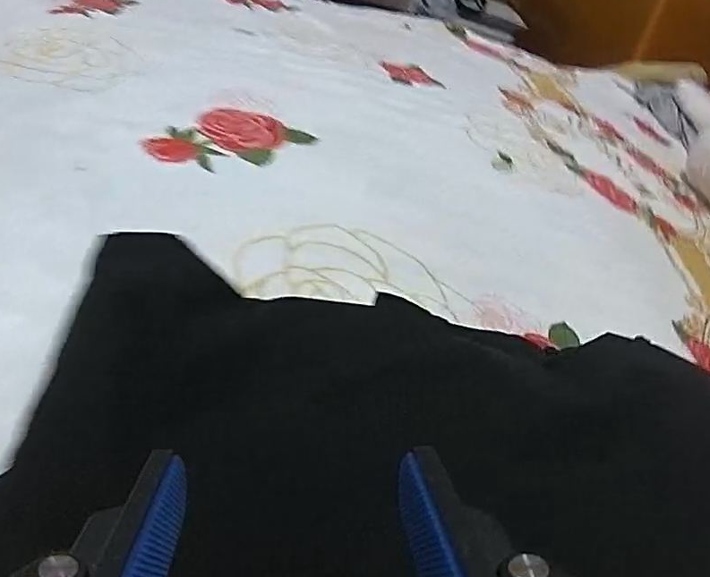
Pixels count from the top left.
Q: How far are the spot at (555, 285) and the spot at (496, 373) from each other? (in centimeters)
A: 29.4
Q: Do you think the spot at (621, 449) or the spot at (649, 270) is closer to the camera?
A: spot at (621, 449)
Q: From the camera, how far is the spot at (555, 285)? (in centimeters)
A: 48.5
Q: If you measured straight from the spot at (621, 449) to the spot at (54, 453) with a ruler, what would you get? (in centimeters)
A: 21.9
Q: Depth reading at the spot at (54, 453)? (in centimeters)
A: 15.5
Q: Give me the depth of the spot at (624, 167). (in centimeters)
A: 84.1
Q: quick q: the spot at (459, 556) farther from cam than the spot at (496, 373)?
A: nope
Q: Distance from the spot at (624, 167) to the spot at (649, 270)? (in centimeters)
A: 33.0
